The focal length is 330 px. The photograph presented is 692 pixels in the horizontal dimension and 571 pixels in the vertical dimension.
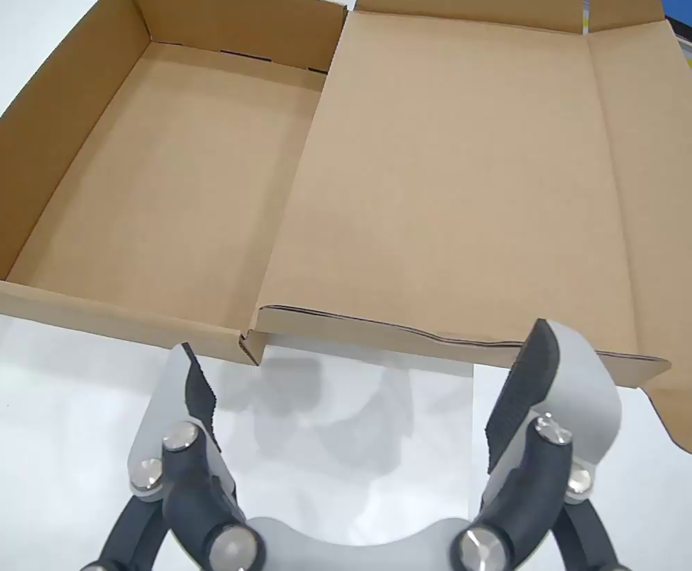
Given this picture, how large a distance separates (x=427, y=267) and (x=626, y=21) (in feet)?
1.005

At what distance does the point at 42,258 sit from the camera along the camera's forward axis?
26.4 centimetres

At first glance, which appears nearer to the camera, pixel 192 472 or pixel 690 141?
pixel 192 472

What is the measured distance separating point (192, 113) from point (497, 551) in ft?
1.220

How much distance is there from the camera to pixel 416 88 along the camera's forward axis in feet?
0.825

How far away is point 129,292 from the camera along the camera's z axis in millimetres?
257

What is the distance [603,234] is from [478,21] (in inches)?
8.67

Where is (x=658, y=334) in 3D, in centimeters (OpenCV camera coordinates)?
(17.1, 2.7, 16.5)

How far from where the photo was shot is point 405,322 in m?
0.178

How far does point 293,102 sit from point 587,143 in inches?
9.97

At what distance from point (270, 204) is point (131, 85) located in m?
0.188

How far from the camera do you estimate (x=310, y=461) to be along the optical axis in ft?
0.685

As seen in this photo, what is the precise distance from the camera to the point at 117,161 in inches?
11.80

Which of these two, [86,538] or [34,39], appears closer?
[86,538]

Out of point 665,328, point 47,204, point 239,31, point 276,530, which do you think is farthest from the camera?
point 239,31

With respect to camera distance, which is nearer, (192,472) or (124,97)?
(192,472)

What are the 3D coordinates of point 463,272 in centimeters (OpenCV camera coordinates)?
(6.6, -0.5, 18.9)

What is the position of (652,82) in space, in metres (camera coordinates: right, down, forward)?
(0.223, -0.151, 0.221)

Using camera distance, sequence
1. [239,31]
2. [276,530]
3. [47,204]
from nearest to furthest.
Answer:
1. [276,530]
2. [47,204]
3. [239,31]

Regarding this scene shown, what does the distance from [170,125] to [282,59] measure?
126mm

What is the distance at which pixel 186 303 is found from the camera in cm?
25.3

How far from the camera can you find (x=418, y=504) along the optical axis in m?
0.201

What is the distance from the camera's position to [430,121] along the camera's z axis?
0.242m
